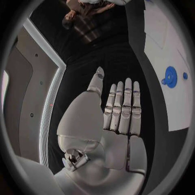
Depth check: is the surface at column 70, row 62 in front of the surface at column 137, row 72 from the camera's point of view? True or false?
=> False
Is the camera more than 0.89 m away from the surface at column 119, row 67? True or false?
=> False
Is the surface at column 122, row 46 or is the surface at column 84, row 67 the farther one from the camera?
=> The surface at column 84, row 67
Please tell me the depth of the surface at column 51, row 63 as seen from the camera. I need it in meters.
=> 1.17 m
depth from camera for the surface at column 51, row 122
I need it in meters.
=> 1.11 m
